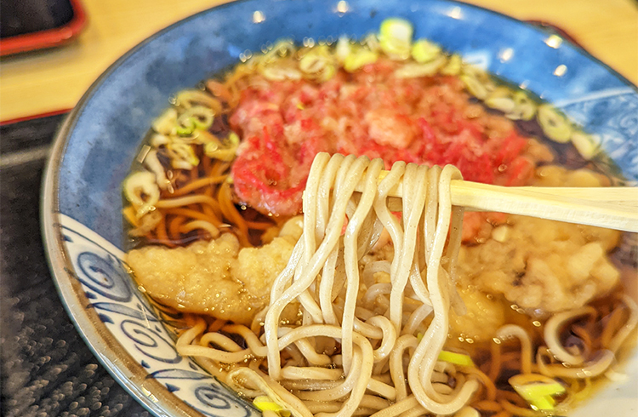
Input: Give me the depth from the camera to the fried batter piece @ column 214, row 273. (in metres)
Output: 0.179
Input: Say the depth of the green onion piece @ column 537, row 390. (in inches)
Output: 6.5
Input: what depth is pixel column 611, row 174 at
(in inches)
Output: 8.3
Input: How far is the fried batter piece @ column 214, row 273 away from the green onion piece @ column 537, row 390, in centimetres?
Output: 11.0
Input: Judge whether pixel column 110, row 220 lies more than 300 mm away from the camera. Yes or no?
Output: no
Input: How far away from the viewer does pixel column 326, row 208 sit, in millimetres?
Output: 145
